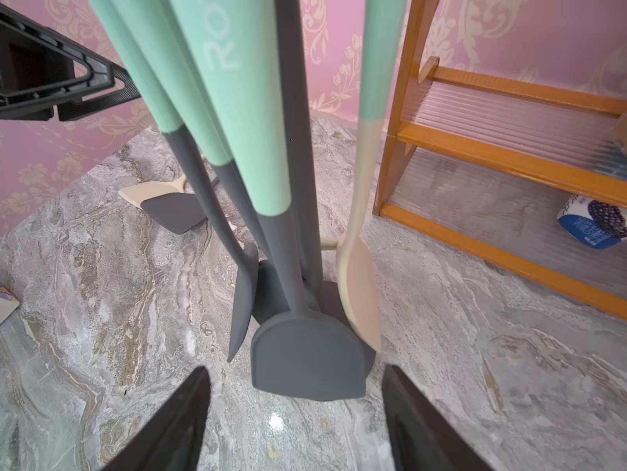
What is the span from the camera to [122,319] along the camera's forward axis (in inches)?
14.61

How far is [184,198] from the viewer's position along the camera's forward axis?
18.14 inches

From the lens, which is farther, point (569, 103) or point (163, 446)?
point (569, 103)

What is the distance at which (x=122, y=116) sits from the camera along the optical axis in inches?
24.30

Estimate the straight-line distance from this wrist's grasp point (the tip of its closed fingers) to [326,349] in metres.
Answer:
0.112

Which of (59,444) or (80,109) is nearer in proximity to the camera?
(80,109)

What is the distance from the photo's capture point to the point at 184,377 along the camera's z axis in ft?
1.083

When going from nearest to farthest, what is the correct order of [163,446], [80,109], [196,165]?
1. [163,446]
2. [196,165]
3. [80,109]

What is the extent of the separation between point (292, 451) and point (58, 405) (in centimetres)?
30.5

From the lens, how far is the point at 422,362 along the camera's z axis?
0.331 meters

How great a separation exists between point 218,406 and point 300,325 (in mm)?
210

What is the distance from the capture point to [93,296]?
0.391 m

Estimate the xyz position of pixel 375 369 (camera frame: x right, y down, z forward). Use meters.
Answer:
(0.074, 0.151, 0.328)

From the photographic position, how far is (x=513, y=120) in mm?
317

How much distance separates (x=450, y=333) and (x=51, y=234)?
2.241 feet

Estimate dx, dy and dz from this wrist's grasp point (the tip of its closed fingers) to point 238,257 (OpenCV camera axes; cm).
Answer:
(-4.3, -3.6, 7.6)

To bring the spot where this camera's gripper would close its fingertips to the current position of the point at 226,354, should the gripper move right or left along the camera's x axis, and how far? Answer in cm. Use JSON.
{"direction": "left", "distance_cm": 10.9}

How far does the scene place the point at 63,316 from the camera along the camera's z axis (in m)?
0.376

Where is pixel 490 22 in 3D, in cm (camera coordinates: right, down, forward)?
(23.3, -26.3, 36.3)

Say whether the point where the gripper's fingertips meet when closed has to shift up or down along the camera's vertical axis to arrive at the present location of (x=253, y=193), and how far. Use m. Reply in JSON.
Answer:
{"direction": "up", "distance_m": 0.061}

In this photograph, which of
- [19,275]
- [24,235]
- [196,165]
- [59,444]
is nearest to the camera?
[196,165]

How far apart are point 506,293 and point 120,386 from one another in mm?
520

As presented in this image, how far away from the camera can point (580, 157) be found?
0.926 ft

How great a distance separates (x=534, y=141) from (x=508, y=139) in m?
0.025

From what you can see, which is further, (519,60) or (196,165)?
(519,60)

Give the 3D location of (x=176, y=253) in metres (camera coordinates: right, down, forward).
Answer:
(-0.230, 0.027, 0.425)

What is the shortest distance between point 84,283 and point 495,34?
2.290ft
